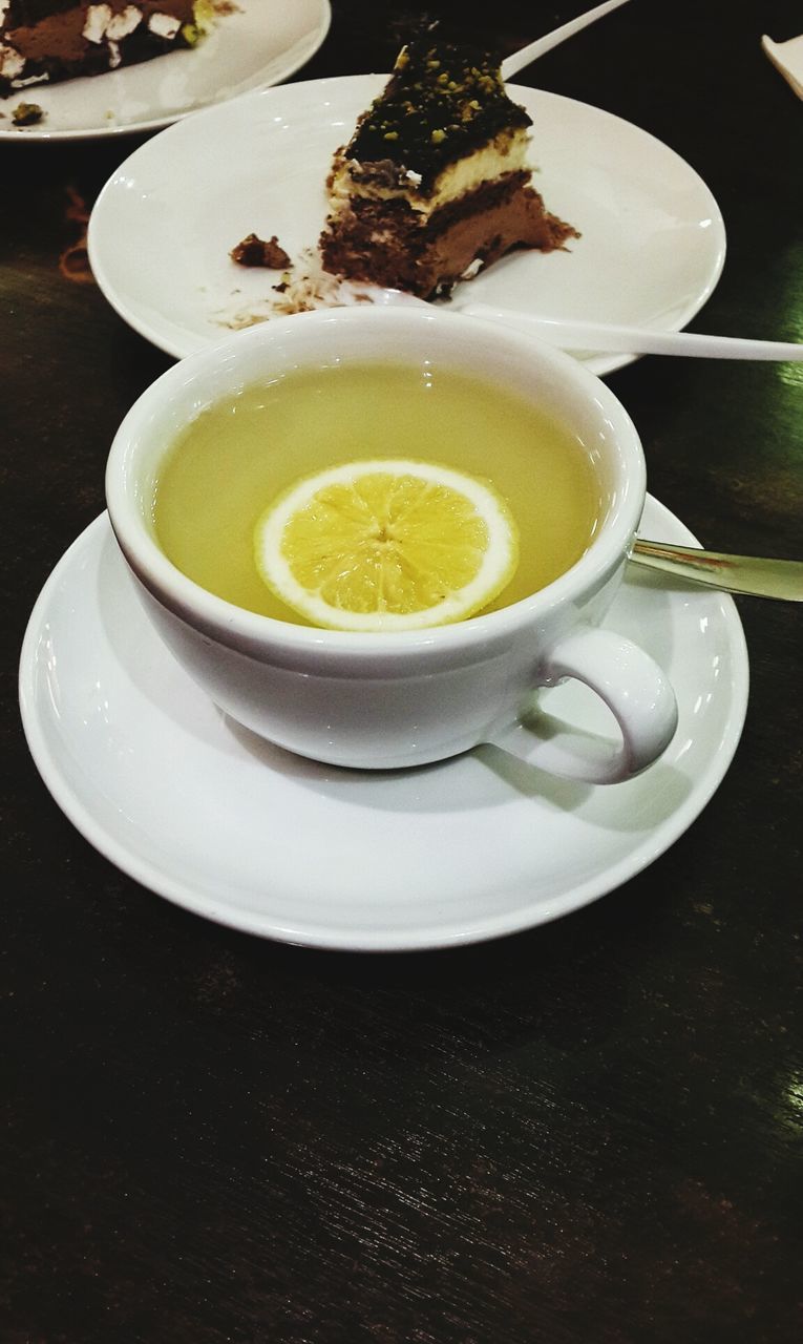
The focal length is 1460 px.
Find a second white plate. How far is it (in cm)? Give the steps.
Pixel: (288, 200)
Edges: (94, 210), (722, 226)
Apparent span = sqrt((722 - 94)^2 + (226 - 210)^2) = 628 px
True span: about 21.0 cm
Distance = focal length * true span / apparent span = 1460 * 21.0 / 628 = 48.8 cm
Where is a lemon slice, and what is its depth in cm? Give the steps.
Pixel: (385, 545)
Edges: (256, 550), (518, 542)
Apparent span = sqrt((518 - 256)^2 + (550 - 542)^2) = 262 px
True span: about 5.4 cm
Distance = focal length * true span / apparent span = 1460 * 5.4 / 262 = 30.1 cm
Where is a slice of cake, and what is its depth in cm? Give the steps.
Pixel: (436, 176)
Edges: (393, 287), (484, 53)
Apparent span = sqrt((484 - 393)^2 + (287 - 53)^2) = 251 px
True span: about 8.3 cm
Distance = focal length * true span / apparent span = 1460 * 8.3 / 251 = 48.3 cm
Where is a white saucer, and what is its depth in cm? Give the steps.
Pixel: (337, 817)
Edges: (37, 763), (708, 796)
Apparent span = sqrt((708 - 37)^2 + (796 - 763)^2) = 672 px
True span: about 12.8 cm
Distance = focal length * true span / apparent span = 1460 * 12.8 / 672 = 27.8 cm
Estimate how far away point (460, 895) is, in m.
0.262
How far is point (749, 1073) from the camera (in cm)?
25.8
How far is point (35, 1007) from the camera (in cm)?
26.5
